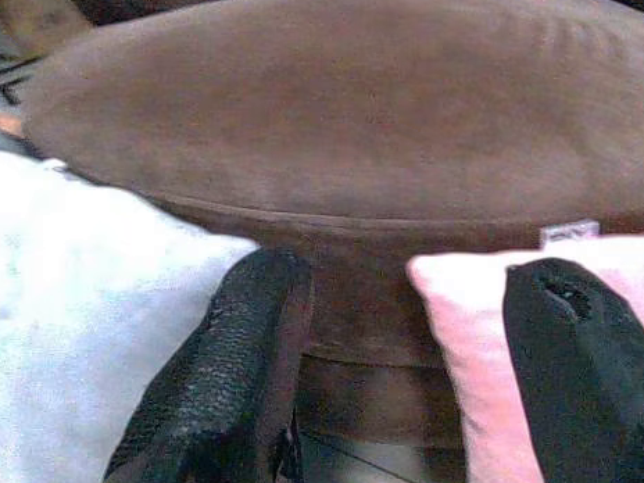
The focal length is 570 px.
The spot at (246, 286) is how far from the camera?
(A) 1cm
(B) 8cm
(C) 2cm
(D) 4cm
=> B
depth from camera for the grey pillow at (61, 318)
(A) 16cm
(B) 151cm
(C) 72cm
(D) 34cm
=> D
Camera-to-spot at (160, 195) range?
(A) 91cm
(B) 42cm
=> B
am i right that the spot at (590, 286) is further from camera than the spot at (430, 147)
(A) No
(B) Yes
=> A
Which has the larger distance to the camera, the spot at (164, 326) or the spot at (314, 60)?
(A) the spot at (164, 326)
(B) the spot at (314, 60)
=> B
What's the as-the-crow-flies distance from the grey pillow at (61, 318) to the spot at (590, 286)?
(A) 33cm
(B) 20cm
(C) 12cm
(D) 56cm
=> A
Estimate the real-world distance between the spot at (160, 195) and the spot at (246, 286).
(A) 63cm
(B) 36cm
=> B
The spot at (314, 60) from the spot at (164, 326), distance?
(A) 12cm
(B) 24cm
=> B
